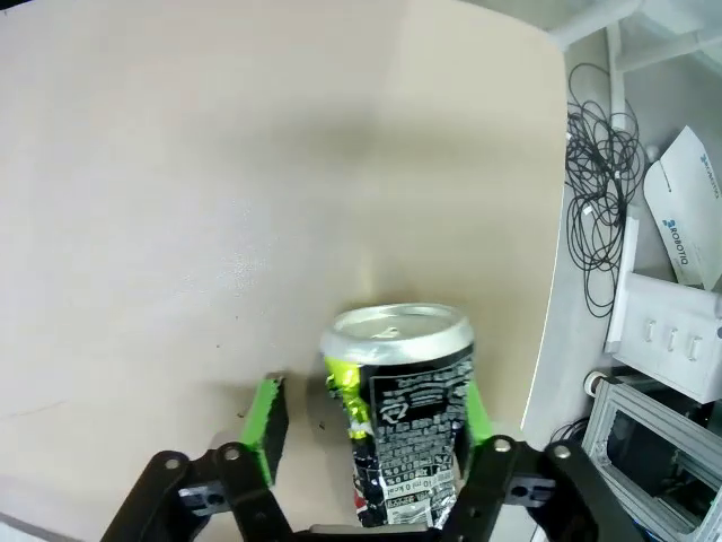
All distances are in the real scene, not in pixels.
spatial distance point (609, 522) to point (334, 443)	4.7 inches.
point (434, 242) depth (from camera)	6.2 inches.
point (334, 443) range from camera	6.6 inches.
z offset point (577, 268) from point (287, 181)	38.7 inches.
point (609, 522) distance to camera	2.7 inches.
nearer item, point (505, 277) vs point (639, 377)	Point (505, 277).
